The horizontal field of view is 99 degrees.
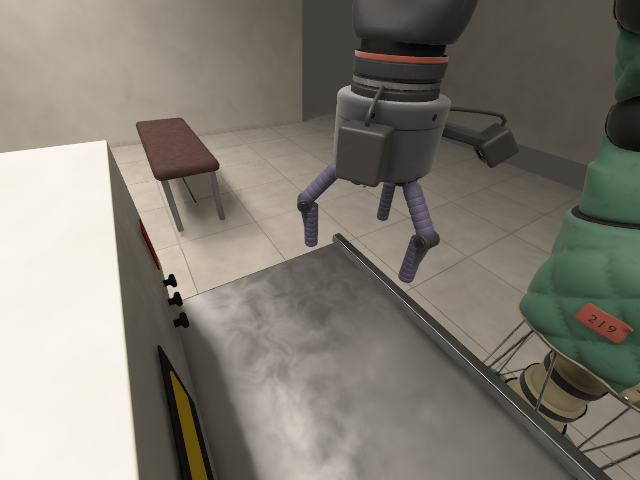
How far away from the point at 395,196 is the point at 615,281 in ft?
7.777

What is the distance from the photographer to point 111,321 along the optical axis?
19.8 centimetres

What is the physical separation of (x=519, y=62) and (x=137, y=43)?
494.0 centimetres

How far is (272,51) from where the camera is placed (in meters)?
3.841

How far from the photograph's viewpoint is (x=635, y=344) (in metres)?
0.454

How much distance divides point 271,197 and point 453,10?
101.03 inches

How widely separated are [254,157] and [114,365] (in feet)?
11.371

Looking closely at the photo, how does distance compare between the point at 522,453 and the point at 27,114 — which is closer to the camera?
the point at 522,453

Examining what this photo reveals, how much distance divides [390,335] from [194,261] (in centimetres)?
170.4

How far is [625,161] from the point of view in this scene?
467mm

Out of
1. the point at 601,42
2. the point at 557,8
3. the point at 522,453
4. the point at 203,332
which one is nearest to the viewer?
the point at 522,453

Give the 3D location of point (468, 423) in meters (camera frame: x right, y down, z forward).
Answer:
(0.229, 0.283, 0.423)

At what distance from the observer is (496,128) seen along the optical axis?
0.723ft

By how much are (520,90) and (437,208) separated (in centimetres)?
292.8

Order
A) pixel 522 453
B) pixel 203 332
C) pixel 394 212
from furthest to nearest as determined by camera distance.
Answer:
1. pixel 394 212
2. pixel 203 332
3. pixel 522 453

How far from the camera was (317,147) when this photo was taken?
12.295 ft

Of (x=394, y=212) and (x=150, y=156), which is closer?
(x=150, y=156)

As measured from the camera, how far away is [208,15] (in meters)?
3.268

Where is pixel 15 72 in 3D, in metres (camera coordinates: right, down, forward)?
(-3.015, -1.658, 2.721)

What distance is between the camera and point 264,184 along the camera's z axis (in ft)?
9.332

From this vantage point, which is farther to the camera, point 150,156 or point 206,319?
point 150,156

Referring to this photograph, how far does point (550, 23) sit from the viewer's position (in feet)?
11.482

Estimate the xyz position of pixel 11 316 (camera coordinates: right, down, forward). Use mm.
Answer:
(-222, 55, 198)
